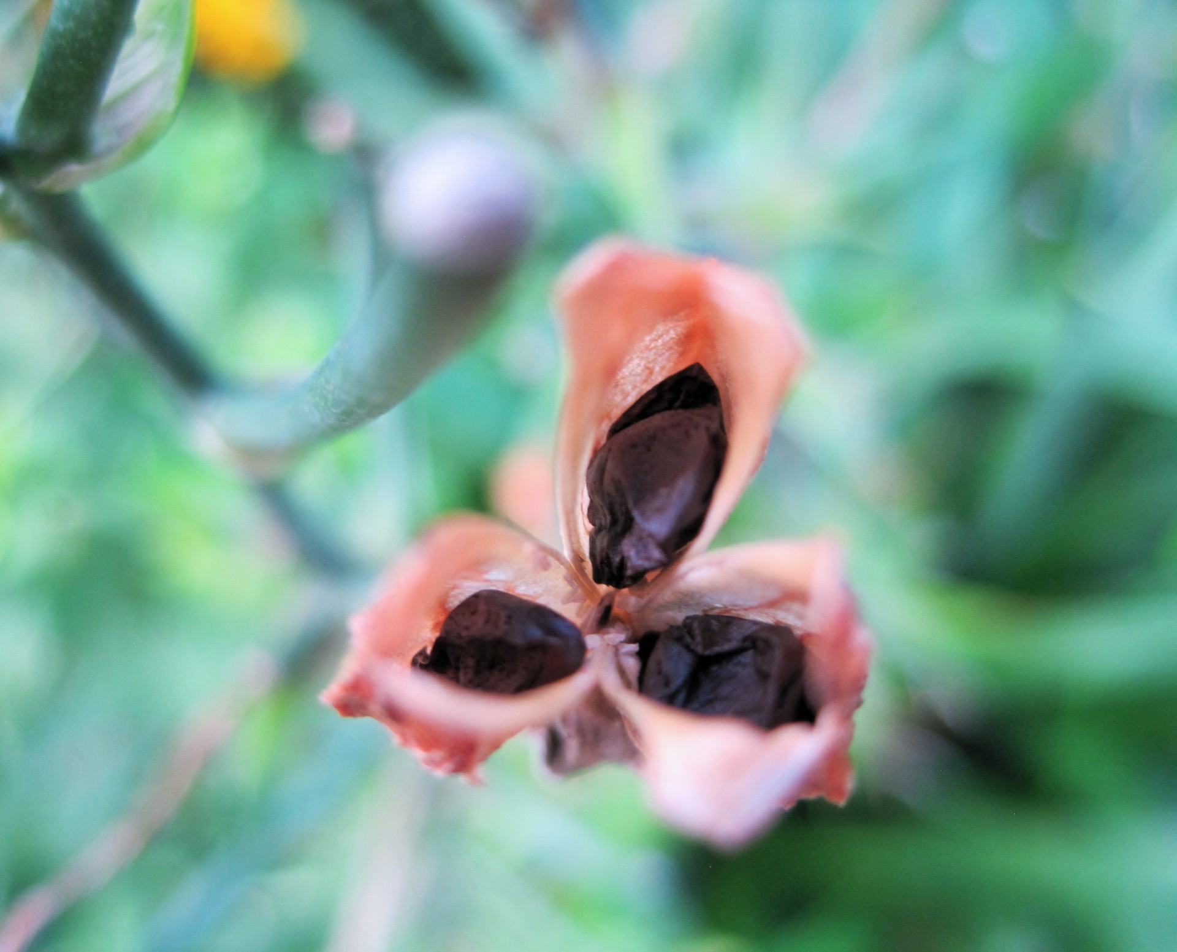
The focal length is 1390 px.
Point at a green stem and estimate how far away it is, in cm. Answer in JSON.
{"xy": [157, 342], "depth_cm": 4.9}
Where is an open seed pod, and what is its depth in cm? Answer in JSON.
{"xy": [625, 382], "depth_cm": 4.2}
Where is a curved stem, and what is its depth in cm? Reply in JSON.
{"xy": [361, 364], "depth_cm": 3.5}
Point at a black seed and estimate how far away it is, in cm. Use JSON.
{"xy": [655, 477], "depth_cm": 4.1}
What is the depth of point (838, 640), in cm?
3.5
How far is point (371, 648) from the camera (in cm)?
3.5
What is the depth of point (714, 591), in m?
0.041
